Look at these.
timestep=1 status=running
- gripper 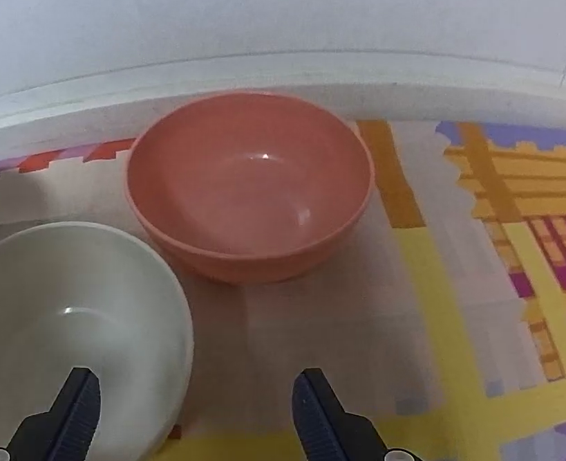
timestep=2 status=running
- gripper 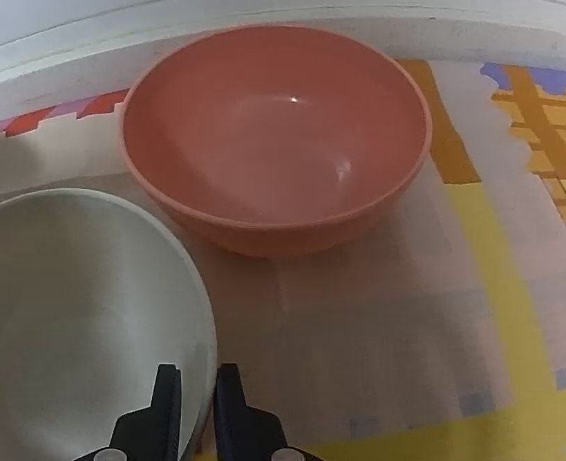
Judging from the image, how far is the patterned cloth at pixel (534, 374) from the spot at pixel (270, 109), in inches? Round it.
Roughly 7 inches in a straight line.
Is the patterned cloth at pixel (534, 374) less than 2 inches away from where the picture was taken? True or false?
false
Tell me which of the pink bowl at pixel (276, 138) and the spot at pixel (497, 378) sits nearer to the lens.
The spot at pixel (497, 378), it seems.
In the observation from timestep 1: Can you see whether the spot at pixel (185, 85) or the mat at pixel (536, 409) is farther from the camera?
The spot at pixel (185, 85), I'd say.
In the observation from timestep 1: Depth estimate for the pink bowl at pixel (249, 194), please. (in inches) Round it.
Maybe 10 inches.
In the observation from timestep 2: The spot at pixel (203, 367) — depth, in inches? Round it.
It's about 4 inches away.
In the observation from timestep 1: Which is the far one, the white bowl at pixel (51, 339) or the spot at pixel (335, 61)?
The more distant is the spot at pixel (335, 61).
